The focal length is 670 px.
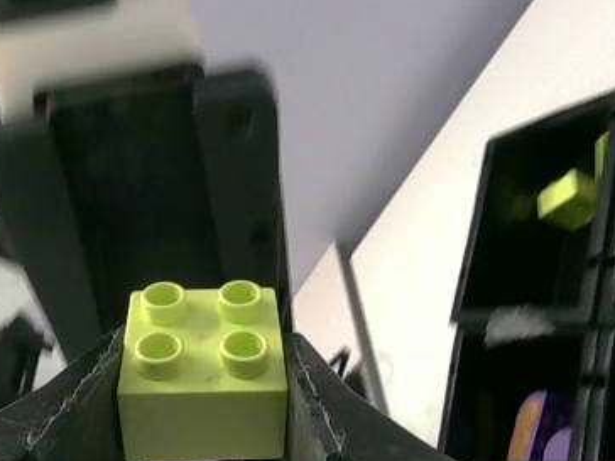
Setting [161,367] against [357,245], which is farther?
[357,245]

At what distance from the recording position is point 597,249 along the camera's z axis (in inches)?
14.90

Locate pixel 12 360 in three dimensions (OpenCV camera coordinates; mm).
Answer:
(-223, 98, 477)

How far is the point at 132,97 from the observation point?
17.1 centimetres

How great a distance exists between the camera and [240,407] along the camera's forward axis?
12.3 cm

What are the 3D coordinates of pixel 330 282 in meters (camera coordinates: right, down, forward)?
(0.027, 0.066, 0.835)

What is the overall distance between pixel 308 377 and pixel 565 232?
445 millimetres

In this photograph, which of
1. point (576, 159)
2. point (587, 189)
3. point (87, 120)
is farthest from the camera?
point (576, 159)

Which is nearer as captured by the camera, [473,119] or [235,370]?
[235,370]

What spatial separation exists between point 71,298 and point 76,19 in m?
0.073

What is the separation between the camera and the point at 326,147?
2.553 ft

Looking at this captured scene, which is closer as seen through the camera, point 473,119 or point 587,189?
point 587,189

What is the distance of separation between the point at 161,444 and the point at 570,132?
447 millimetres

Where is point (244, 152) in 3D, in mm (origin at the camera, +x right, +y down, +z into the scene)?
(-17, -20, 174)

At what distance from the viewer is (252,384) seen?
123mm

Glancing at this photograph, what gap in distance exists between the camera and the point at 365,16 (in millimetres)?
680

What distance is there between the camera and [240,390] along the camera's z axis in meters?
0.121

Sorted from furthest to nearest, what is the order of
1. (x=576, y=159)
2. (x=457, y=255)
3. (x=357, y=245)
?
(x=357, y=245) → (x=457, y=255) → (x=576, y=159)

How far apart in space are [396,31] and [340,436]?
65.6 centimetres

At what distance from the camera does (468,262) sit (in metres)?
0.478

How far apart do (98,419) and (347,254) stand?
2.458 ft

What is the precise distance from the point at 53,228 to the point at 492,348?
1.201ft

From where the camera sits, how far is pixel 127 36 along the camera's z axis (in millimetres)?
174
